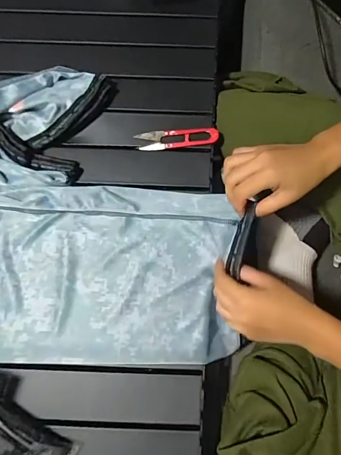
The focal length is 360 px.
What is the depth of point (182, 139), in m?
0.526
